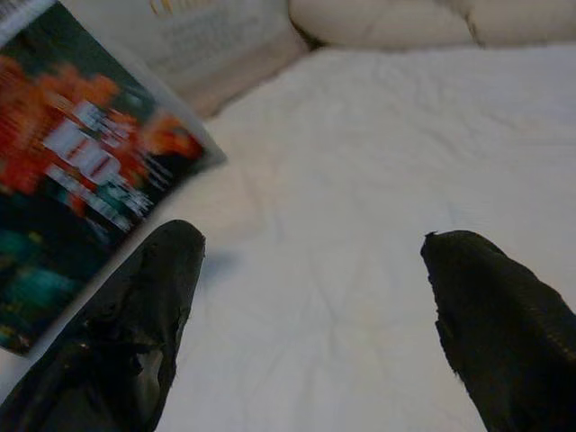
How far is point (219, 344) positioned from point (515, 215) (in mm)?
344

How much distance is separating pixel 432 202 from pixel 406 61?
1.883ft

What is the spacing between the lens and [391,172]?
50.3cm

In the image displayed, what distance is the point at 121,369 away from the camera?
6.0cm

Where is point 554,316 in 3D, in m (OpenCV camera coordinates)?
(0.046, 0.017, 0.063)

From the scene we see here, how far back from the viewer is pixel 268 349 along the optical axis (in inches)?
12.22

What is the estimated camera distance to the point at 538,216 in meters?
0.400

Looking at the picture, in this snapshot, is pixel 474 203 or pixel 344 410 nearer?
pixel 344 410

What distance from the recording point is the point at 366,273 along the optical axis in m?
0.363

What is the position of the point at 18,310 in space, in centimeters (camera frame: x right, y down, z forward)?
(-18.9, 6.8, 26.0)

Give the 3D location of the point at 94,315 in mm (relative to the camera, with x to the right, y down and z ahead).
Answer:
(-33, 17, 63)

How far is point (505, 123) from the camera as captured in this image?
0.578 metres

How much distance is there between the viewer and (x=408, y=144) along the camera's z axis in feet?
1.836

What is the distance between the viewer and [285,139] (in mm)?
619

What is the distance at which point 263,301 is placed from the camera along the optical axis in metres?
0.349

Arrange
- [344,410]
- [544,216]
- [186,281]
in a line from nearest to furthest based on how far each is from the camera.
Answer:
[186,281] < [344,410] < [544,216]

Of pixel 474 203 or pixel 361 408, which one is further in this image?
pixel 474 203

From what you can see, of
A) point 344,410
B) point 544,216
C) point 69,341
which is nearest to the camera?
point 69,341

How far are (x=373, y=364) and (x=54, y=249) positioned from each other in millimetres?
256

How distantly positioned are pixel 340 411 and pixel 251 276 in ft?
0.508

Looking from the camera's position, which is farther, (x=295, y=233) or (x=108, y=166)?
(x=295, y=233)

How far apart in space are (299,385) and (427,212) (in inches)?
9.81

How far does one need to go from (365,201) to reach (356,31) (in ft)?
2.325
